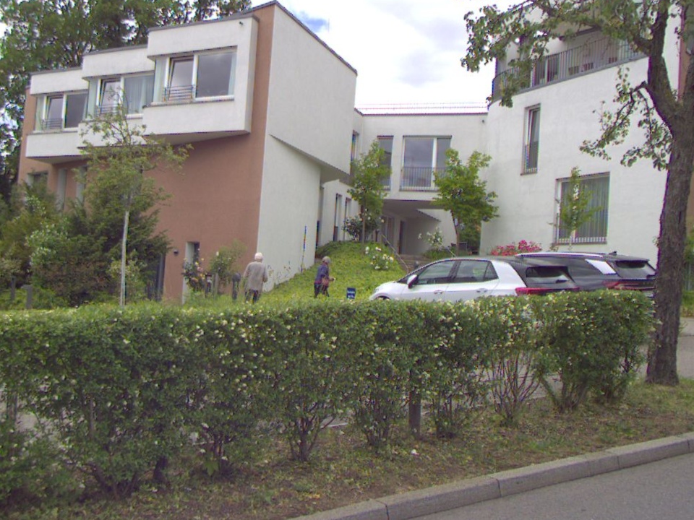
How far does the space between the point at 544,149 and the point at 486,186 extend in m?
2.52

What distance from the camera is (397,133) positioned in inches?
1397

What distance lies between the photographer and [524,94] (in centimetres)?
2950

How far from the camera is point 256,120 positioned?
22149 mm

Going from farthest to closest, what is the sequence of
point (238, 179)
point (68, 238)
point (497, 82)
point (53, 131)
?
1. point (53, 131)
2. point (238, 179)
3. point (68, 238)
4. point (497, 82)

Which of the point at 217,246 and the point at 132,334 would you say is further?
the point at 217,246

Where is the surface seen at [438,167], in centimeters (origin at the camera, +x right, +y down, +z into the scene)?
(370, -372, 3067)

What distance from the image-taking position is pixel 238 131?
22725 mm

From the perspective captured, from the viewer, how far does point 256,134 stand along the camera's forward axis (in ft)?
72.4

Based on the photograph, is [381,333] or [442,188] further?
[442,188]

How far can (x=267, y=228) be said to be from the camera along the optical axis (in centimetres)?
2294

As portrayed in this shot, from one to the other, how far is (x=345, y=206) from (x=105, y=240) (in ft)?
57.5

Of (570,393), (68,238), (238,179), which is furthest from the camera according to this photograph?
(238,179)

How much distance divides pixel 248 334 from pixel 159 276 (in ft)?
70.8

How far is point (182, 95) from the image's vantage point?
23.0 m

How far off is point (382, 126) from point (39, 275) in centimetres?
2098

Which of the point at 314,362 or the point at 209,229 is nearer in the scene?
the point at 314,362

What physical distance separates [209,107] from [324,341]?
61.3 feet

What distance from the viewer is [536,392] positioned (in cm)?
816

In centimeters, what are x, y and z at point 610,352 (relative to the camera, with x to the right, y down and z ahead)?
(253, 86, 752)

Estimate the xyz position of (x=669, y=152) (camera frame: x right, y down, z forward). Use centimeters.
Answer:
(336, -111, 822)

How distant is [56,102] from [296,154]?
12.8 meters

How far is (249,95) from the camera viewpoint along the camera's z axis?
884 inches
